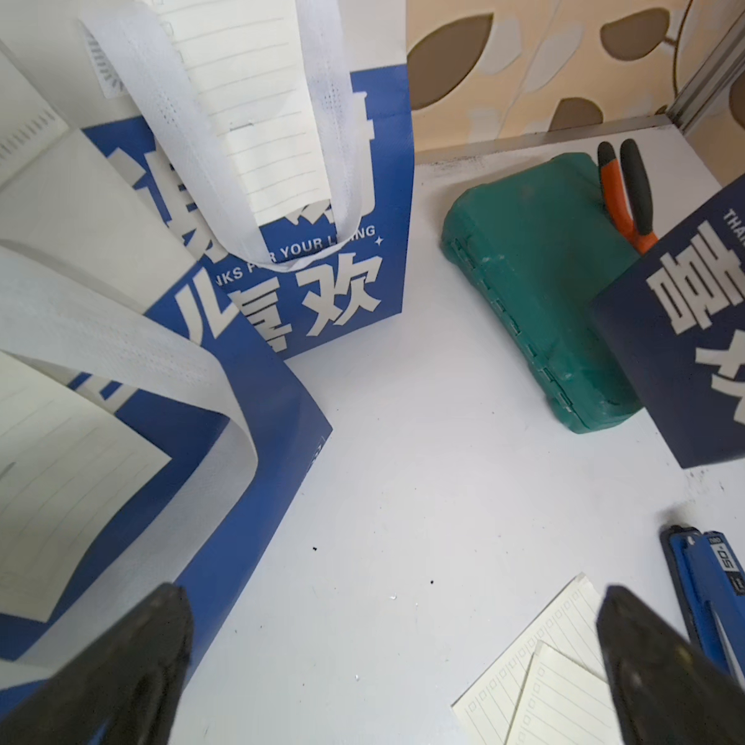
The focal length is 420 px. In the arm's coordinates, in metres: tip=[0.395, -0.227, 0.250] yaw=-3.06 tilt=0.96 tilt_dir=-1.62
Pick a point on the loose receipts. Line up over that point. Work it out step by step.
Loose receipts: at (542, 671)
Where the gripper would land: (334, 602)
Offset right in the image ≈ 0.154 m
Offset up in the image ≈ -0.042 m
Image right, in the arm's axes = (cos(yaw), sin(yaw)) = (cos(-3.06), sin(-3.06)) = (-0.997, -0.082)
Image up, in the arm's axes = (-sin(yaw), cos(yaw)) = (0.082, -0.997)
Move = offset right · image right + offset up · image up = 0.154 · (-0.997, -0.082) + (-0.042) · (0.082, -0.997) = (-0.157, 0.029) m
New position = tip + move = (0.395, -0.227) + (-0.157, 0.029) = (0.238, -0.198) m
Distance to move = √((-0.157)² + 0.029²) = 0.160 m
Lined up before the move (within 0.02 m)? 0.160 ≥ 0.02, so no
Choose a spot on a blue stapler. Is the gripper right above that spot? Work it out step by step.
Blue stapler: at (716, 600)
Where the gripper would land: (334, 602)
Offset right in the image ≈ 0.287 m
Offset up in the image ≈ 0.001 m
Image right, in the arm's axes = (cos(yaw), sin(yaw)) = (cos(-3.06), sin(-3.06)) = (-0.997, -0.082)
Image up, in the arm's axes = (-sin(yaw), cos(yaw)) = (0.082, -0.997)
Move = offset right · image right + offset up · image up = 0.287 · (-0.997, -0.082) + 0.001 · (0.082, -0.997) = (-0.286, -0.025) m
New position = tip + move = (0.395, -0.227) + (-0.286, -0.025) = (0.109, -0.252) m
Distance to move = √((-0.286)² + (-0.025)²) = 0.287 m
Lined up (within 0.02 m)? 0.287 ≥ 0.02, so no
